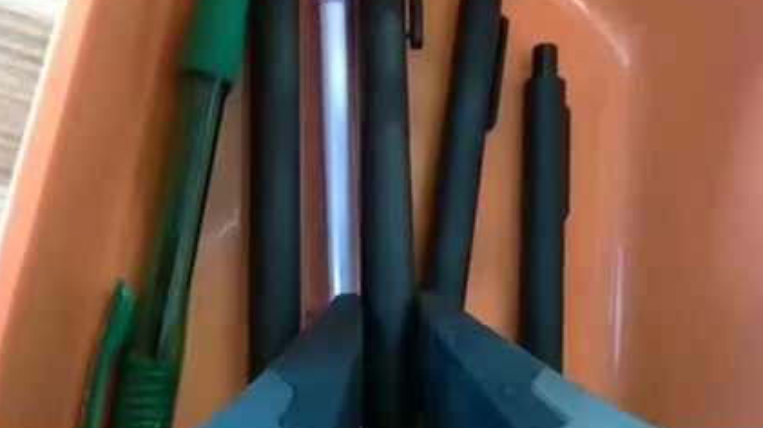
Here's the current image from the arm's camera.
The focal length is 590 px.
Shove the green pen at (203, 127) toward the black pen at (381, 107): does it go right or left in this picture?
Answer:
right
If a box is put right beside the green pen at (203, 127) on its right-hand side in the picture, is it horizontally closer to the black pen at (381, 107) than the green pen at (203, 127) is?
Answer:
yes
